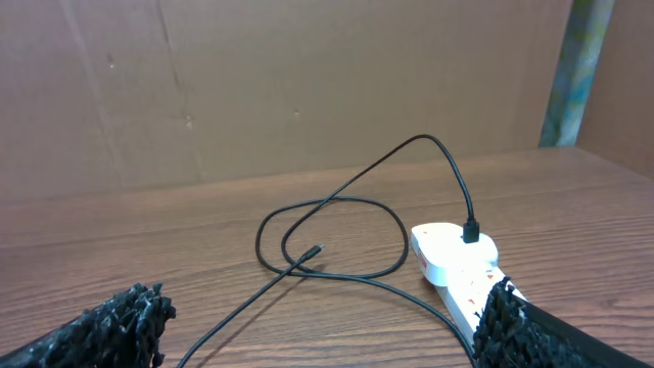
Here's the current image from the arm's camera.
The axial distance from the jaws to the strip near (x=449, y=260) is 0.172m.
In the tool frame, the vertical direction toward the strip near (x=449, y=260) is down.
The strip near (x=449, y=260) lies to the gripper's right.
